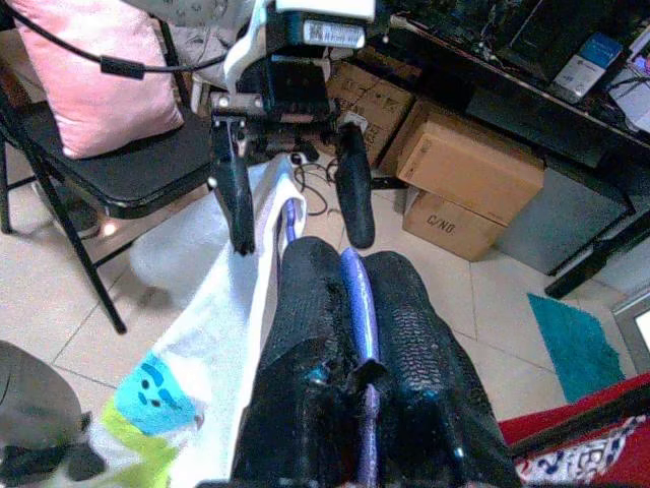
Query: Depth to the spot at pixel x=33, y=50, please. [inches]
Result: 29.7
Query: What's the camera's distance to the spot at pixel x=424, y=33? [inches]
Result: 45.5
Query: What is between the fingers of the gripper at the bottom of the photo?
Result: A thin blue-purple strip
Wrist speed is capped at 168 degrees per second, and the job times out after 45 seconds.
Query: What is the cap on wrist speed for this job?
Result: The wrist speed is capped at 168 degrees per second.
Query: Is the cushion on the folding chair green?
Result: No, the cushion is pink.
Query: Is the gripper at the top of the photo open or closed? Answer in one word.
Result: Open
Query: Report the depth value at the chair at x=121, y=173. [inches]
Result: 33.8
